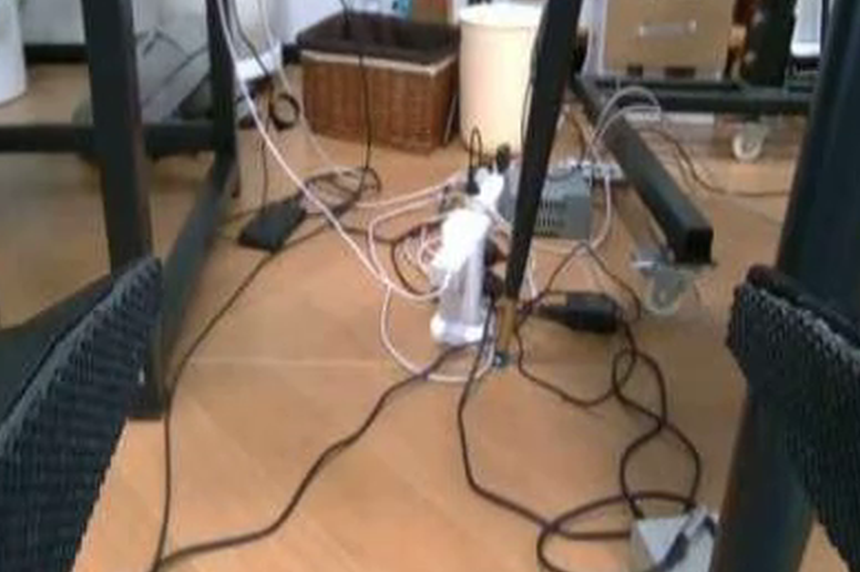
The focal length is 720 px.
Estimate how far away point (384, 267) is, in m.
1.440
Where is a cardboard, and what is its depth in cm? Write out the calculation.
Position in the image: (668, 25)
Edges: (604, 19), (730, 28)
Apparent size = √((730 − 604)² + (28 − 19)²) = 126 px
Physical size ≈ 36.4 cm
Depth = focal length × physical size ÷ apparent size = 720 × 36.4 ÷ 126 = 208.0 cm
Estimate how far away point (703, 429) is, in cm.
106.5
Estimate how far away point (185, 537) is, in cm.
88.8
